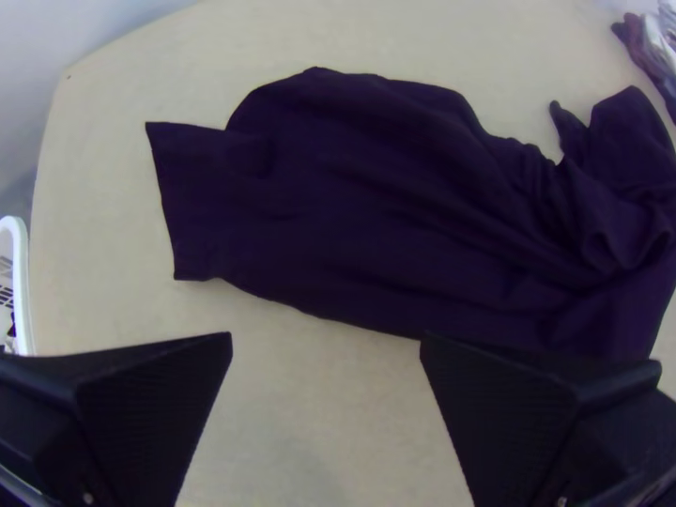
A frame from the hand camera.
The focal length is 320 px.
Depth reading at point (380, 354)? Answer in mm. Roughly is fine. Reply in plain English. Along the camera's viewing axis, point (380, 354) is 216 mm out.
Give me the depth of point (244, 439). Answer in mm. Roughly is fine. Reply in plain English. From where the picture was taken, point (244, 439) is about 200 mm away.
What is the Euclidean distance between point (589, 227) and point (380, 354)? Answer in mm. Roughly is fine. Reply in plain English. From point (589, 227) to point (380, 354) it is 164 mm.
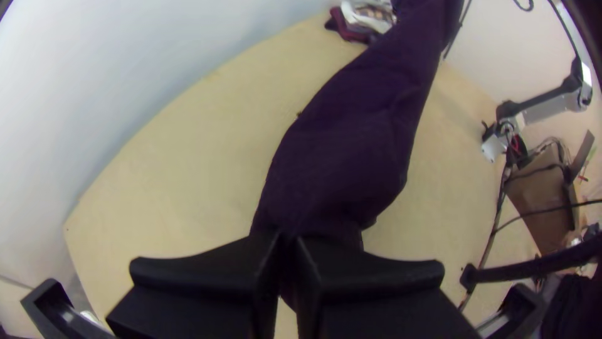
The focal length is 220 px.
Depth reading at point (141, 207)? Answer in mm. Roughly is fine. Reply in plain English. Along the camera's viewing axis, point (141, 207) is 356 mm out.
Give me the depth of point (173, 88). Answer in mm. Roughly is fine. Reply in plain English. From where the picture was taken, point (173, 88) is about 474 mm away.
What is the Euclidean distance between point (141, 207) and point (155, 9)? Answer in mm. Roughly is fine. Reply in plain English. From point (141, 207) to point (155, 9) it is 415 mm.
